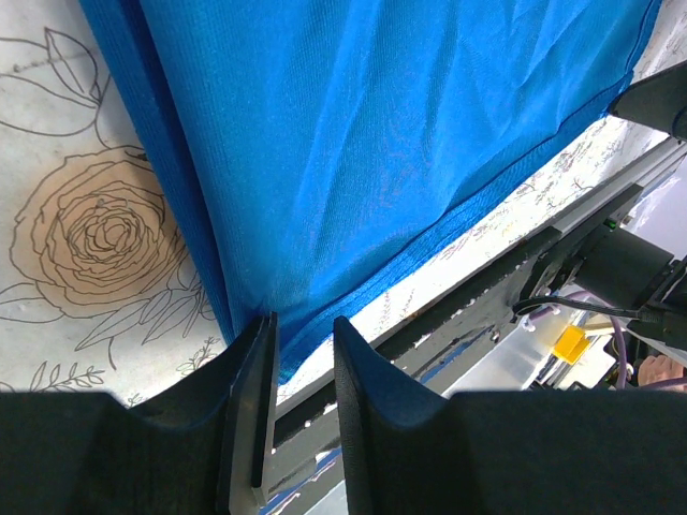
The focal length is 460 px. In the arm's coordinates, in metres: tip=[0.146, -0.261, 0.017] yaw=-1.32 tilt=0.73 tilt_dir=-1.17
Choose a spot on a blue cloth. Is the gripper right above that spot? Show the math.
Blue cloth: pixel (345, 120)
Going straight down, the gripper lands at: (290, 310)
Offset right in the picture ≈ 0.021 m
Offset up in the picture ≈ 0.060 m
Picture right, in the arm's axes = (cos(yaw), sin(yaw)) = (cos(-1.32), sin(-1.32)) = (0.248, -0.969)
Picture up, in the arm's axes = (-sin(yaw), cos(yaw)) = (0.969, 0.248)
Move = offset right × picture right + offset up × picture up = 0.021 × (0.248, -0.969) + 0.060 × (0.969, 0.248) = (0.063, -0.005) m
Goal = tip + move = (0.146, -0.261) + (0.063, -0.005) = (0.209, -0.266) m
Distance to move = √(0.063² + (-0.005)²) = 0.063 m
Lined up (within 0.02 m)? 0.063 ≥ 0.02, so no
